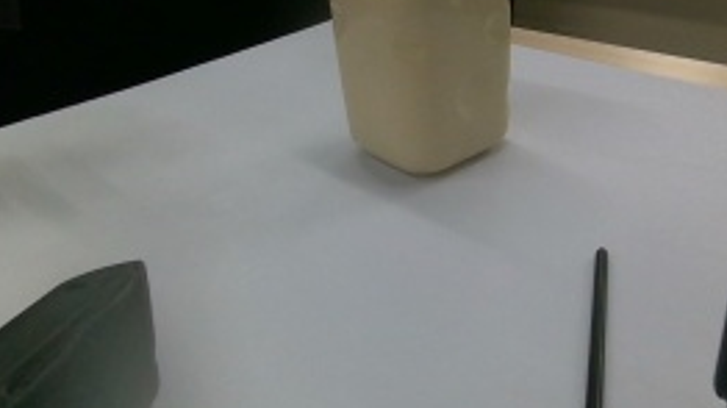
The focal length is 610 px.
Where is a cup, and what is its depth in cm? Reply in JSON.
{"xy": [420, 34], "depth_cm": 30.7}
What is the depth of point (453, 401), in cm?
22.3
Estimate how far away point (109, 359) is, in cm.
7.0
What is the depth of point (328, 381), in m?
0.239
